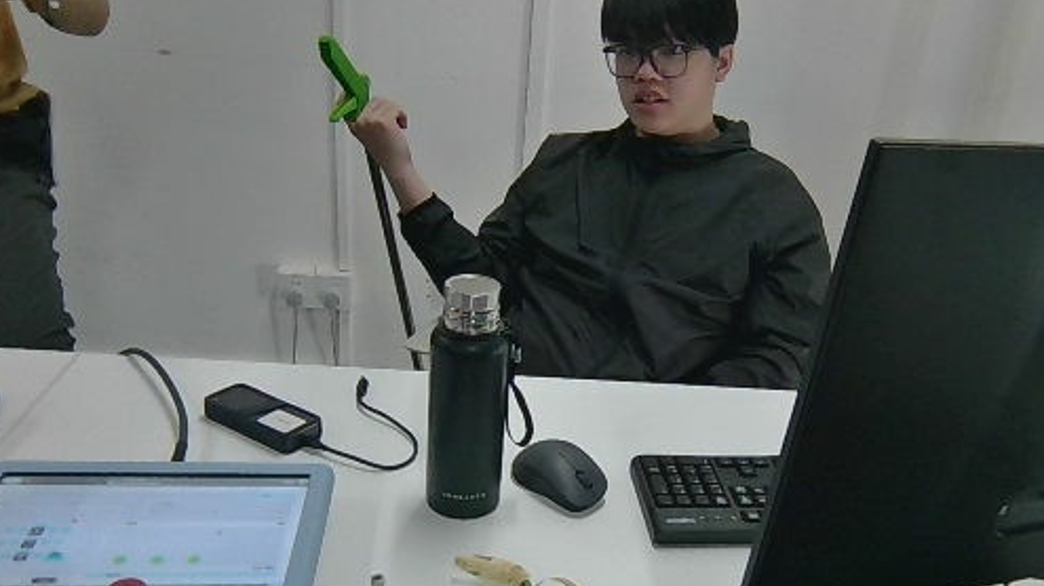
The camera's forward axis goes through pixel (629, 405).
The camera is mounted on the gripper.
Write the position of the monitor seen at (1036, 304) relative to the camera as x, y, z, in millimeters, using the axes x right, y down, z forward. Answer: (234, -58, 560)
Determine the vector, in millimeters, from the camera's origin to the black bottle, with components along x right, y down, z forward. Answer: (-137, -51, 839)
